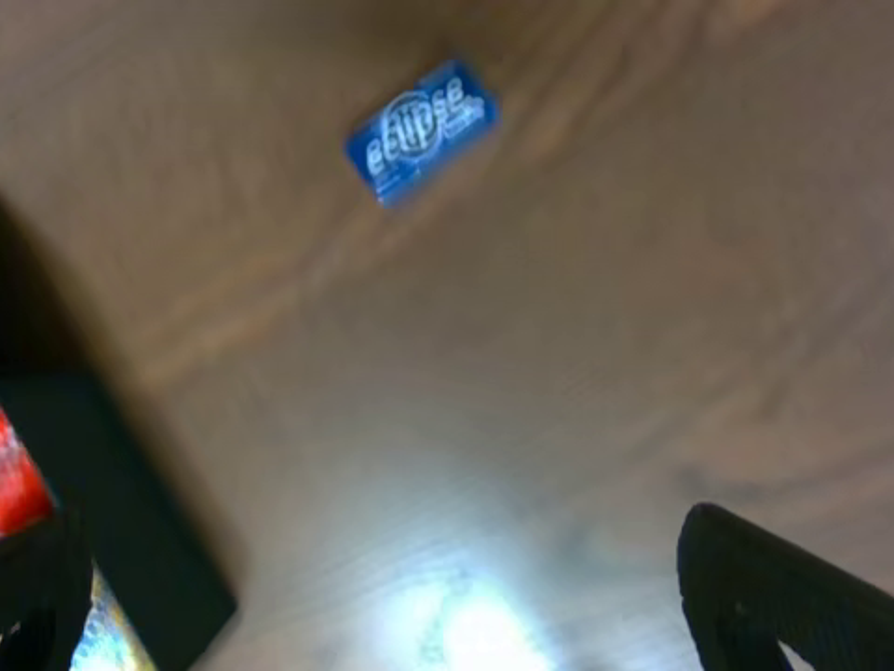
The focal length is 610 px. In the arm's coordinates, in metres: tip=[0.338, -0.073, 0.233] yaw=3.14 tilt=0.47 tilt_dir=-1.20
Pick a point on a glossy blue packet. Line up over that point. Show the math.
Glossy blue packet: pixel (444, 112)
Going straight down, the gripper lands at: (461, 398)
Offset right in the picture ≈ -0.007 m
Offset up in the picture ≈ 0.149 m
Picture right, in the arm's axes = (cos(yaw), sin(yaw)) = (cos(3.14), sin(3.14)) = (-1.000, 0.002)
Picture up, in the arm's axes = (-sin(yaw), cos(yaw)) = (-0.002, -1.000)
Move = offset right × picture right + offset up × picture up = -0.007 × (-1.000, 0.002) + 0.149 × (-0.002, -1.000) = (0.007, -0.149) m
Goal = tip + move = (0.338, -0.073) + (0.007, -0.149) = (0.345, -0.222) m
Distance to move = √(0.007² + (-0.149)²) = 0.149 m
Lined up already (within 0.02 m)? 0.149 ≥ 0.02, so no
